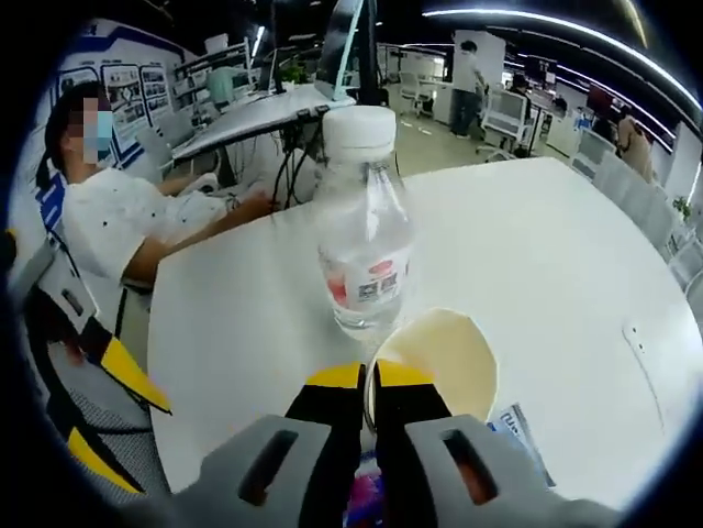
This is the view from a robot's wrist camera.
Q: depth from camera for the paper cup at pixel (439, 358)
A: 0.11 m
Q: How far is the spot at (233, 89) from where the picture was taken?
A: 2.69 m
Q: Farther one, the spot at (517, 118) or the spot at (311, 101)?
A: The spot at (517, 118)
